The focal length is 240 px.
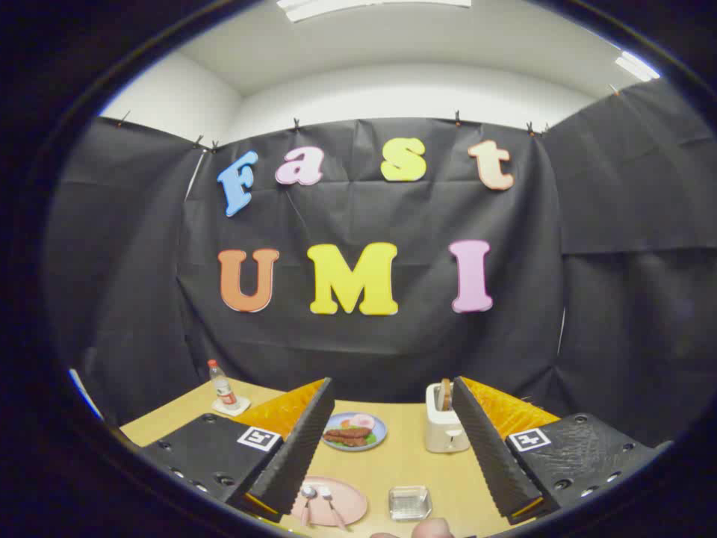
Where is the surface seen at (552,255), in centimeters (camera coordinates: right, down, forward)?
(67.0, -6.1, 64.1)

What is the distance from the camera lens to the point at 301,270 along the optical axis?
33.37 inches

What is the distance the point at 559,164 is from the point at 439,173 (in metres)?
0.508

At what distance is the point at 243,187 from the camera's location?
3.048 ft

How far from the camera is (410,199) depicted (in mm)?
769

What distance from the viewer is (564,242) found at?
0.627 metres

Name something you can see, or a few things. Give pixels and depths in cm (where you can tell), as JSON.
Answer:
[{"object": "spoon", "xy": [308, 496]}, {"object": "table", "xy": [396, 463]}, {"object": "pink plate", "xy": [349, 499]}, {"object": "white toaster", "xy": [443, 426], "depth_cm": 38.5}, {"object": "small bottle", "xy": [222, 386], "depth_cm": 57.4}, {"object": "small wire cutlery holder", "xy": [409, 502]}]

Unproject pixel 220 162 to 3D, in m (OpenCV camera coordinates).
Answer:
(-0.748, -0.617, 0.967)

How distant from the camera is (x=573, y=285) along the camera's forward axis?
585mm

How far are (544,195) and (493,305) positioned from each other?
519 millimetres

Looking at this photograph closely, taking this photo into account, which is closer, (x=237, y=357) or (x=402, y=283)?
(x=402, y=283)

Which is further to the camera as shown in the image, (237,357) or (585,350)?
(237,357)

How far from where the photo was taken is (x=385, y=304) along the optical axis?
0.782 metres

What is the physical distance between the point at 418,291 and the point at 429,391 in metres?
0.366

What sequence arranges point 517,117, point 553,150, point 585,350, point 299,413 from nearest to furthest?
point 299,413, point 585,350, point 553,150, point 517,117

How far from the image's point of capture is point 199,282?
0.956m

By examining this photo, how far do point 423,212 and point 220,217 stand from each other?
0.877 meters

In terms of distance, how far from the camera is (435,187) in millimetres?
757
